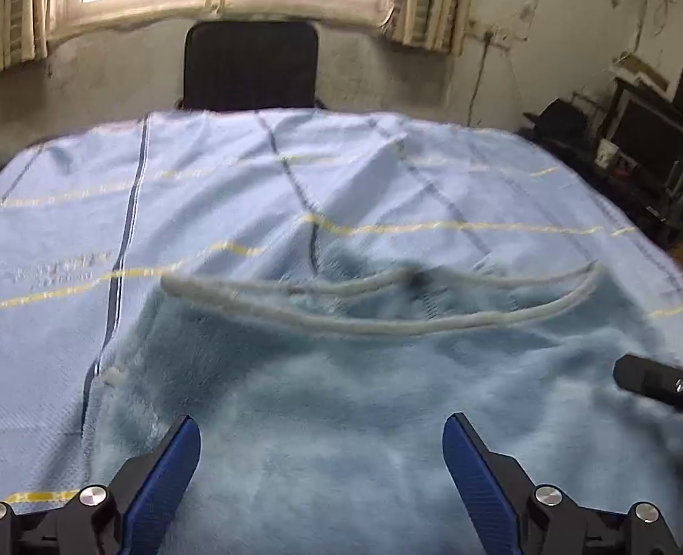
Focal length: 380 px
How far does the surface at <377, 120> lie from the point of view of this shot?
[A] 538 millimeters
[B] 358 millimeters
[C] 809 millimeters
[D] 238 millimeters
[A]
Out of the fluffy light blue garment at <321, 406> and the surface at <27, 141>, which one is the farther away?
[A] the surface at <27, 141>
[B] the fluffy light blue garment at <321, 406>
[A]
what is distance of the surface at <488, 405> to the camera
[A] 253 millimeters
[B] 159 millimeters
[B]
Estimate the distance from the camera to the black chair at <251, 66>.
[A] 1050 millimeters
[B] 1533 millimeters
[A]
What distance separates the blue checked cloth at <33, 247> from the camera?
[A] 240 millimeters
[B] 163 millimeters
[A]
Depth to the surface at <240, 172>, please.
[A] 640 millimeters
[B] 2018 millimeters
[C] 1136 millimeters
[D] 360 millimeters
[D]
